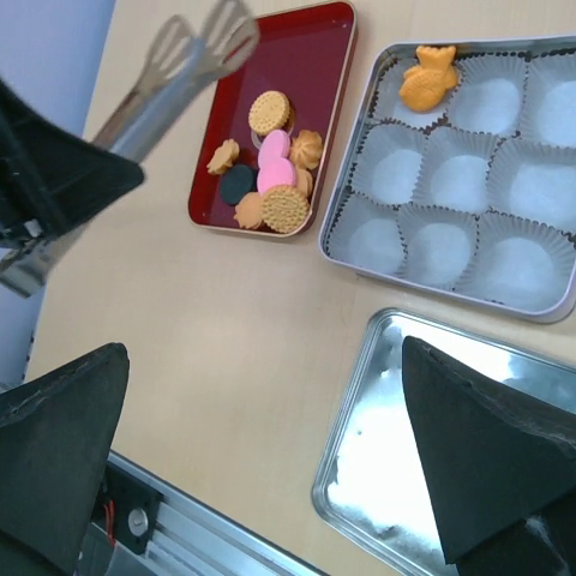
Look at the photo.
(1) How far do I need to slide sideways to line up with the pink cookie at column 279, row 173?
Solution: Estimate: 0.6 centimeters right.
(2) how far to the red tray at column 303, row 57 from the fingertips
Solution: My estimate: 43.9 centimeters.
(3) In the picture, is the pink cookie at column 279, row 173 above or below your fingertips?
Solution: The pink cookie at column 279, row 173 appears above the fingertips in the picture.
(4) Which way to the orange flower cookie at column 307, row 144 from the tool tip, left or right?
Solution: Right!
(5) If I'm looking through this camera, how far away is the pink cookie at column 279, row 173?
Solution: 45.1 centimeters.
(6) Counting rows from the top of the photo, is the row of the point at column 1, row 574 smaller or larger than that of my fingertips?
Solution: The row number is larger for the point at column 1, row 574.
